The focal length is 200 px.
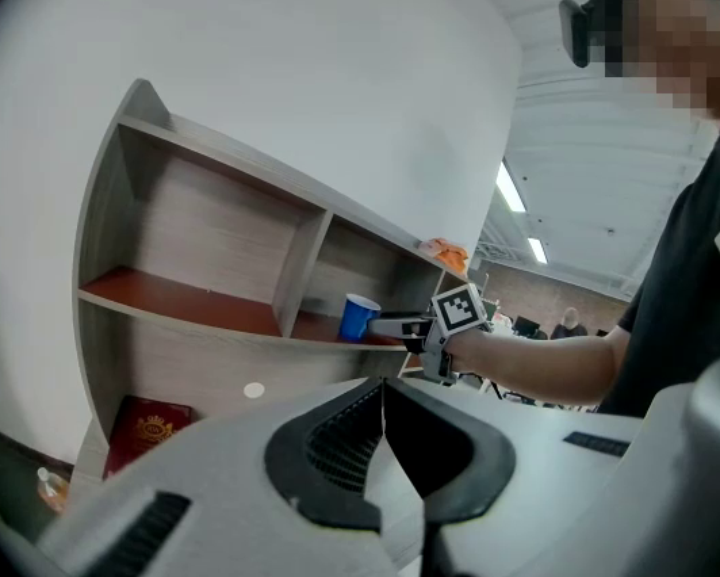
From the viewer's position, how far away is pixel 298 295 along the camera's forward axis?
300 millimetres

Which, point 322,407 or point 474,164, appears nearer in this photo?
point 322,407

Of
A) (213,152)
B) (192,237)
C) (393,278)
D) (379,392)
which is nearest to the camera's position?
(379,392)

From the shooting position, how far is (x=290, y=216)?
1.221 ft

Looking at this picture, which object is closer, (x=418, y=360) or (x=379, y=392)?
(x=379, y=392)

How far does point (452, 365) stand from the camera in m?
0.314

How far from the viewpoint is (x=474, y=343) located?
0.934 feet

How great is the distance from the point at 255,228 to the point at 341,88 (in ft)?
1.126

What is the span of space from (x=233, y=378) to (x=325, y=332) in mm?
250

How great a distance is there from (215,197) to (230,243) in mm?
84

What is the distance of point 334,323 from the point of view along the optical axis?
0.455 metres

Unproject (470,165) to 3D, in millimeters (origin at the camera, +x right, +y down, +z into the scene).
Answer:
(381, -431, 583)

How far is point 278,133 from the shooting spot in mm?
307

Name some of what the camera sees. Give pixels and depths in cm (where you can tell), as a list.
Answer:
- high white ceiling [583,138]
- built-in wood-grain shelf [293,260]: 34.9 cm
- curved white wall [287,57]

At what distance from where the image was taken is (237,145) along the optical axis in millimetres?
277

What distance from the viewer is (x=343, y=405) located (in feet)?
0.271

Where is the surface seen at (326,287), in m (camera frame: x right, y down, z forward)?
(-0.076, -0.001, 0.469)

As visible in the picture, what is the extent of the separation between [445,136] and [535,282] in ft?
17.539
